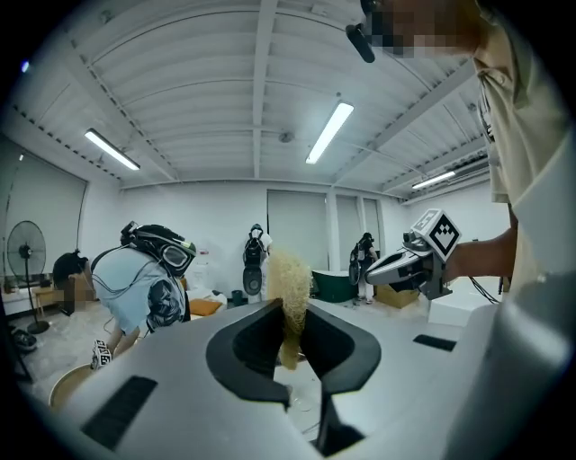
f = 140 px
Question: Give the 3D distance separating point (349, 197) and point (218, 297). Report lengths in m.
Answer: about 3.990 meters

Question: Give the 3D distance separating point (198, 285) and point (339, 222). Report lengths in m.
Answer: about 3.558 meters

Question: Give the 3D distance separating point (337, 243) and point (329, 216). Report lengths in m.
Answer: about 0.683 meters

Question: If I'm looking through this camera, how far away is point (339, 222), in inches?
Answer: about 135.6 inches

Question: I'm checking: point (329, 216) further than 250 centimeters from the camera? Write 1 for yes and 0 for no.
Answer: 1

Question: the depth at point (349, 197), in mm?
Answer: about 3638 millimeters

